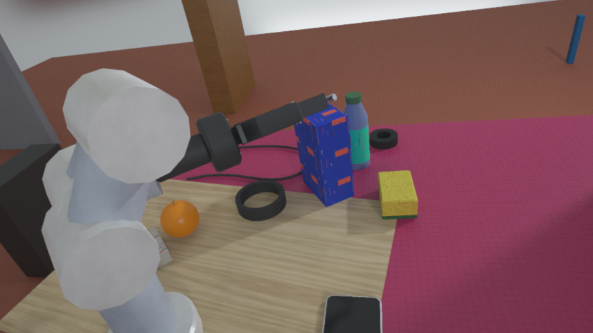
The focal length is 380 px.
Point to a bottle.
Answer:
[357, 131]

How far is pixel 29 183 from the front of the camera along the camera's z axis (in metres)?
1.519

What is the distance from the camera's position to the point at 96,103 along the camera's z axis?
309 millimetres

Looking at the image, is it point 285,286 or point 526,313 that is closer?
point 526,313

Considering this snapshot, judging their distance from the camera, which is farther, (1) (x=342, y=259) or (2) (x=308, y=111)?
(1) (x=342, y=259)

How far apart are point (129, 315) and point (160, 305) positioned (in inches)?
1.48

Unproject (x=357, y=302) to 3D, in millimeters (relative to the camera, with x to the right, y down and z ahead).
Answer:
(80, 177, 492)

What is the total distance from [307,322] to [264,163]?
412 millimetres

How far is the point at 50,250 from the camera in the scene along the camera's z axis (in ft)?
1.179

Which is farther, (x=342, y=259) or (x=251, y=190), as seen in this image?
(x=251, y=190)

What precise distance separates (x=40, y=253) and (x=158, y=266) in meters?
1.295

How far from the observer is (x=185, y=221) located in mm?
629

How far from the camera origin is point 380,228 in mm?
611

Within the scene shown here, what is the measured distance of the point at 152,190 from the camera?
44.0 cm

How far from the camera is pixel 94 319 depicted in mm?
539

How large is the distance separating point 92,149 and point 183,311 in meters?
0.270

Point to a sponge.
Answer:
[397, 195]

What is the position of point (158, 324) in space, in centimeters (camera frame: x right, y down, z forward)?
(-16.1, 18.4, 43.7)

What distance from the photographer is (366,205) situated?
0.663 metres
